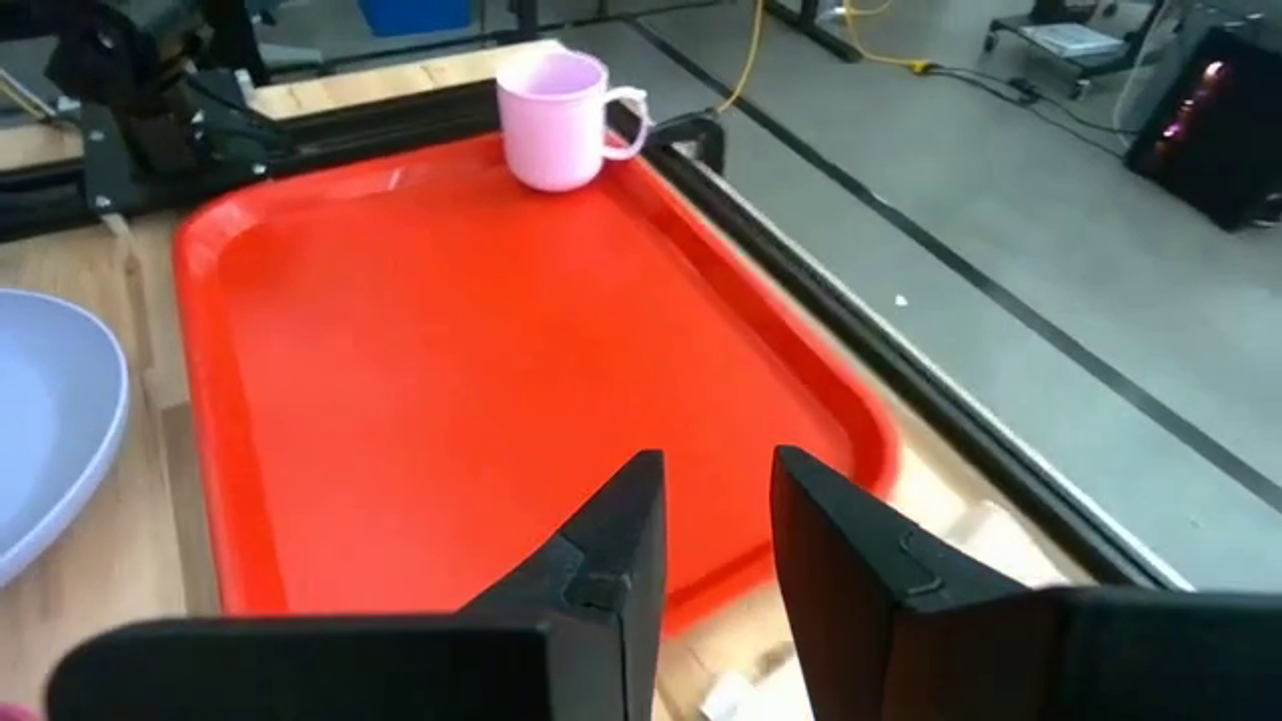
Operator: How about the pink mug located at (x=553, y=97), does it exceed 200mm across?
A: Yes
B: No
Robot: B
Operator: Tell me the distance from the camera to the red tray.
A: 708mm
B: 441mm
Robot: B
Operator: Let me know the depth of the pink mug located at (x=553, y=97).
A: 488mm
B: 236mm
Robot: A
